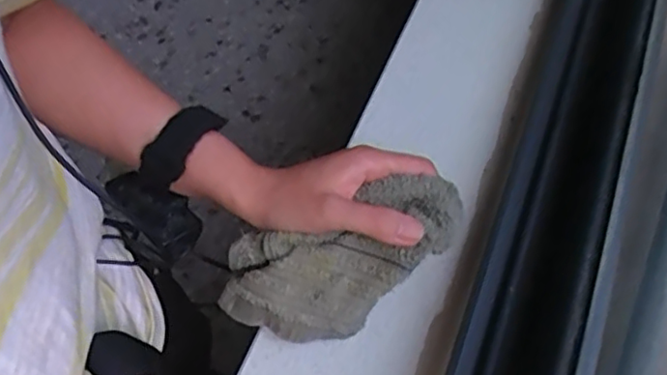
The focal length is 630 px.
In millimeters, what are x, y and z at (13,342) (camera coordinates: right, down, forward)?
(-130, 63, 254)

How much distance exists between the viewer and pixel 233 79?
166.8 centimetres

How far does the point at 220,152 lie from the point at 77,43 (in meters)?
0.116

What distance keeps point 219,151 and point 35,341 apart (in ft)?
0.561

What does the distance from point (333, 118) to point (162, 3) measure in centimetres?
62.6

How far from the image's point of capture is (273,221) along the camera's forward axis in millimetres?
385

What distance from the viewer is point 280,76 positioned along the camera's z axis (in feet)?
5.458

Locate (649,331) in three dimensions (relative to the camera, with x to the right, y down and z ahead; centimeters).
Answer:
(20.7, 9.5, 41.1)

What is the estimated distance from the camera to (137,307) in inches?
15.79

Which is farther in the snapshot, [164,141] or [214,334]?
[214,334]

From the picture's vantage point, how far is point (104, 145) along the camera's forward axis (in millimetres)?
411

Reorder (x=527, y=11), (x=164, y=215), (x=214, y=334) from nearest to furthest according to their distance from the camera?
(x=164, y=215) < (x=214, y=334) < (x=527, y=11)

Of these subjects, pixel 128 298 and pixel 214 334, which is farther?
pixel 214 334

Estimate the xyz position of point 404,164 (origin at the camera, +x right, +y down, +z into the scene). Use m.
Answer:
(0.045, -0.014, 0.395)

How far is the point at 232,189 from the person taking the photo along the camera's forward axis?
391 millimetres

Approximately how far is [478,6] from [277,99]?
0.855 metres

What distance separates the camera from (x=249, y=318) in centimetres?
39.2

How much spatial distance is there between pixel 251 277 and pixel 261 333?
38mm

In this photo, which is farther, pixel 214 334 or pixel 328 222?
pixel 214 334

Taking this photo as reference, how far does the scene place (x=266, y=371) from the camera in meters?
0.390

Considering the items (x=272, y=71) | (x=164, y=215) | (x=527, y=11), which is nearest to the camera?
(x=164, y=215)

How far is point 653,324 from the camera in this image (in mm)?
412

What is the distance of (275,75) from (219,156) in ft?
4.257
